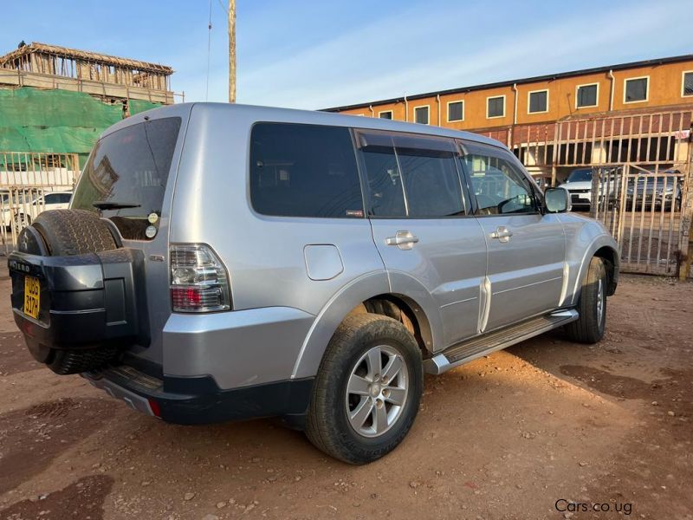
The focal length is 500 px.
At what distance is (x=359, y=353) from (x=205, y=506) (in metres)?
1.07

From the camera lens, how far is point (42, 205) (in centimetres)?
1204

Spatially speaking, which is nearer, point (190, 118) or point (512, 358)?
point (190, 118)

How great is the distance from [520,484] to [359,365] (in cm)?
103

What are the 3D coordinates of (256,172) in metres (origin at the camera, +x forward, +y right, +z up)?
(2.44, -0.44, 0.43)

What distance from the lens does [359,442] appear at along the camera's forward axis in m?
2.72

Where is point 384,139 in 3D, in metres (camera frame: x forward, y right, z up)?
(3.14, 0.24, 0.75)

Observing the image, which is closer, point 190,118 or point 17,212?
point 190,118

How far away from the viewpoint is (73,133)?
72.1 ft

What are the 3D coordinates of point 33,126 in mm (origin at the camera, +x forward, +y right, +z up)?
(21703, -13546, 5789)

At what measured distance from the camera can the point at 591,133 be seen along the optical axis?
686 inches

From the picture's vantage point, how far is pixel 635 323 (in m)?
5.78

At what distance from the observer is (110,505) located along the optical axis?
2508mm

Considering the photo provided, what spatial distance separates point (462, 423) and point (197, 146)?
94.0 inches

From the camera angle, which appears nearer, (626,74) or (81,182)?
(81,182)

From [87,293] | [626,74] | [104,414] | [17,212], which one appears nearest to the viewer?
[87,293]

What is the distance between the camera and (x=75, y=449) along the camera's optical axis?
3.08m

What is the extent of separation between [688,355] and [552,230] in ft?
5.92

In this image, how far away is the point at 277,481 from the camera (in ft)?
8.86

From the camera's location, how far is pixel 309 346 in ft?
8.02

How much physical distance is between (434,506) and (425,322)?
106 centimetres

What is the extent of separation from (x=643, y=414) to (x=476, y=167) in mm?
2071

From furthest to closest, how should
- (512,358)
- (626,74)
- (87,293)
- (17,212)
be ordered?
(626,74)
(17,212)
(512,358)
(87,293)
